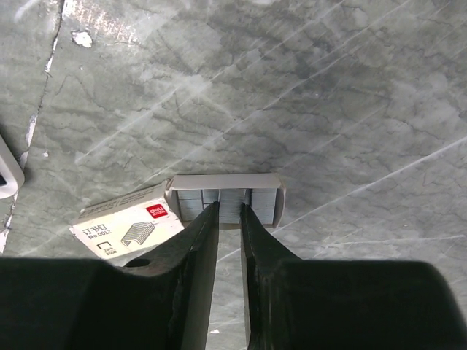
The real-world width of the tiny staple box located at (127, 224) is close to 3 cm.
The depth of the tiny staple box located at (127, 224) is 15 cm.
